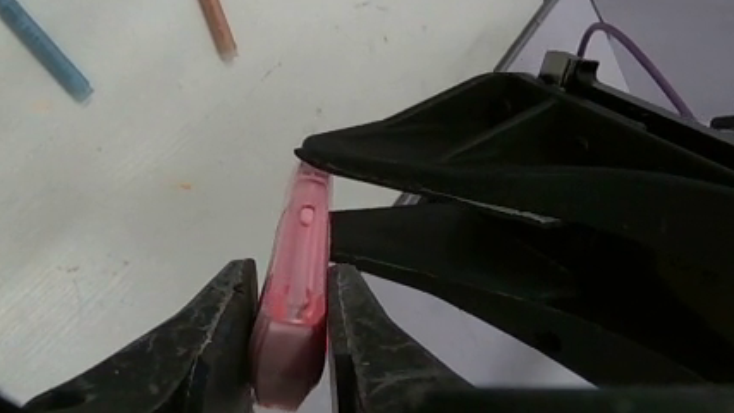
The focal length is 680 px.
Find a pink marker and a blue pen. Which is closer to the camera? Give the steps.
Pink marker: at (287, 332), depth ≈ 12.2 cm
Blue pen: at (9, 11), depth ≈ 37.6 cm
Compare the depths: 12.2 < 37.6
Closer to the camera: pink marker
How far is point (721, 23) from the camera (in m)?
0.700
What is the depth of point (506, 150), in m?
0.194
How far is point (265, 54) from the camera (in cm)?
49.4
